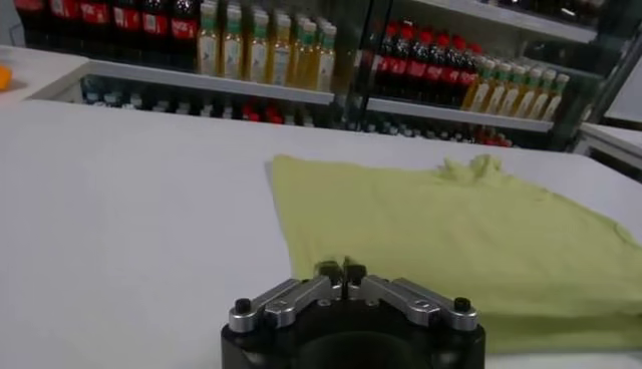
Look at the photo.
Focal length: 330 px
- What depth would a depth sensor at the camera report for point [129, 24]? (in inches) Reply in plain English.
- Looking through the camera, point [129, 24] is about 34.3 inches away.
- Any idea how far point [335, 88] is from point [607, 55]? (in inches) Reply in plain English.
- The Euclidean distance from point [335, 88] to point [607, 55] measures 40.2 inches.
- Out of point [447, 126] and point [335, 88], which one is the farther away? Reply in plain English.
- Between point [447, 126] and point [335, 88], the more distant from the lens is point [447, 126].
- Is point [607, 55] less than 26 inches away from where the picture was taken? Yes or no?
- no
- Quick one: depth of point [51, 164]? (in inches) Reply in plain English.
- The camera depth at point [51, 164] is 14.1 inches.
